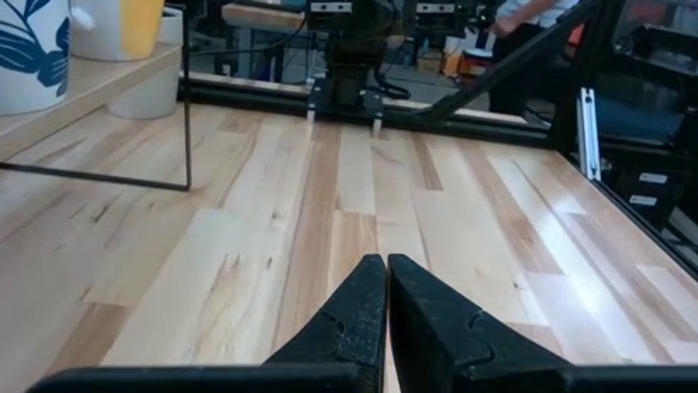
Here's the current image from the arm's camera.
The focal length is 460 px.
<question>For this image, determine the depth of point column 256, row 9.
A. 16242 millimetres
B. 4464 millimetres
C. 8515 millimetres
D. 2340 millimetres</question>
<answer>D</answer>
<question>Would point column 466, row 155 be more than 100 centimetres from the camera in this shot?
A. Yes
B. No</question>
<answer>B</answer>
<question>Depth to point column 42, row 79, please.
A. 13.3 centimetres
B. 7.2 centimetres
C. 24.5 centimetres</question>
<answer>C</answer>
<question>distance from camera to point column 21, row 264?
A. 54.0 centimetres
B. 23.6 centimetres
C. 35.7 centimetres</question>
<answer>C</answer>
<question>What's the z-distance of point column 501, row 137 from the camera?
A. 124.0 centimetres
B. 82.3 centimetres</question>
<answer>B</answer>
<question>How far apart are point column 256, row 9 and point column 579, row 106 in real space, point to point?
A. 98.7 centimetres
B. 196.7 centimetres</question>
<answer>B</answer>
